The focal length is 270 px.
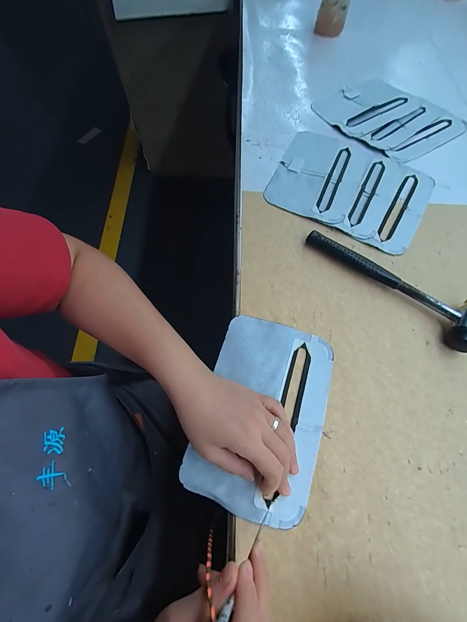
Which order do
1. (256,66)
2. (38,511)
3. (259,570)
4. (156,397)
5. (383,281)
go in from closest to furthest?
(38,511) → (259,570) → (383,281) → (156,397) → (256,66)

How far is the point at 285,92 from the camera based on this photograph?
21.22 inches

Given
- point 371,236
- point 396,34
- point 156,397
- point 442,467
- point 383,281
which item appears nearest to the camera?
point 442,467

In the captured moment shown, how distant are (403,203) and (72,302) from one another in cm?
48.3

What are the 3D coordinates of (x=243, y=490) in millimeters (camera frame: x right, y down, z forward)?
(10, 174, 259)

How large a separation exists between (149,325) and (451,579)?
36.4 centimetres

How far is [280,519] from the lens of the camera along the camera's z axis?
0.252 meters

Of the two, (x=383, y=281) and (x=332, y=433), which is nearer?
(x=332, y=433)

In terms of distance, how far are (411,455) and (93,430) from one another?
0.316 metres

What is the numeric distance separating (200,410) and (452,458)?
0.889ft

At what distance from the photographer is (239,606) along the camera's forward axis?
0.179 m

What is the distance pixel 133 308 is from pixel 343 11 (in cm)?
80.1

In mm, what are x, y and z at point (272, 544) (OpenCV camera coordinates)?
(36, 214, 245)

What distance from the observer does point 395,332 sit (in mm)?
334

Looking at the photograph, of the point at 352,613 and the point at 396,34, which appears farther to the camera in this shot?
the point at 396,34

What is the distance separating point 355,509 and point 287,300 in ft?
0.752

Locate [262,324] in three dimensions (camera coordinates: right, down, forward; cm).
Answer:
(3.6, 1.6, 33.0)

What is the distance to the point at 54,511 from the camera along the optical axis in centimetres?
18.0

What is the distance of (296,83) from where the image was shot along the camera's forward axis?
552 mm

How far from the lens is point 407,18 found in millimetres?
714

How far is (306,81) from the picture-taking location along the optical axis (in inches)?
22.99

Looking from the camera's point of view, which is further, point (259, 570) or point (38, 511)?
point (259, 570)

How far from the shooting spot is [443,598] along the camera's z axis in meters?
0.234
